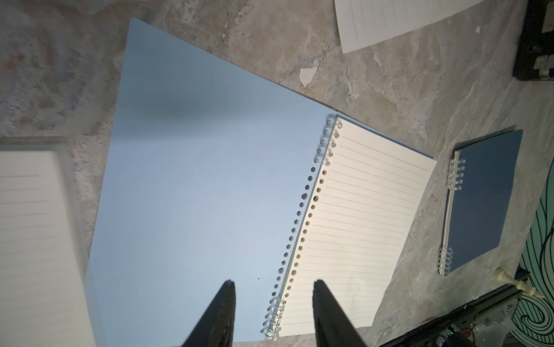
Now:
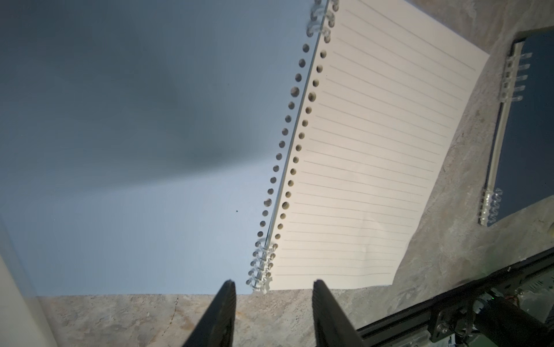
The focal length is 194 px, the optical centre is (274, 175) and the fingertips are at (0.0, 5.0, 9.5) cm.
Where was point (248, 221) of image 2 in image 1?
[266, 285]
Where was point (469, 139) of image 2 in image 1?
[427, 213]
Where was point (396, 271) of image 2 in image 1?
[375, 314]
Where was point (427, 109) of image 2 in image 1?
[396, 197]
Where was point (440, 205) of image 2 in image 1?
[408, 261]
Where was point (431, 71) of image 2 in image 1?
[397, 174]
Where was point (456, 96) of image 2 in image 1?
[415, 188]
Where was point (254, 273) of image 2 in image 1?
[267, 324]
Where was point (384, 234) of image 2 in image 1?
[365, 287]
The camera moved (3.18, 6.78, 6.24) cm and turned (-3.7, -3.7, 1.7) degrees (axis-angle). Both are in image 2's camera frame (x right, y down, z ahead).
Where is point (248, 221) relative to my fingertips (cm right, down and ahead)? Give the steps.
Match in image 1: (266, 285)
Lens distortion: small, but non-square pixels can throw off triangulation
Estimated depth: about 17.2 cm
Right of the camera: about -2.2 cm
Down from the camera: about 3.7 cm
From the fingertips = (right, down, depth) - fingertips = (-2.2, 3.7, 17.2) - (0.0, 5.0, 9.5) = (-2.2, -1.3, 7.7) cm
Between the fingers? no
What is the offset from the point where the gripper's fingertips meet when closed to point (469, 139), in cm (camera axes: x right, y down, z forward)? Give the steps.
Match in image 1: (427, 213)
Lens distortion: small, but non-square pixels can throw off triangulation
Estimated depth: about 21.9 cm
Right of the camera: about 22.1 cm
Down from the camera: about -3.9 cm
From the fingertips = (right, down, depth) - fingertips = (22.1, -3.9, 21.9) - (0.0, 5.0, 9.5) = (22.1, -8.9, 12.4) cm
Between the fingers? no
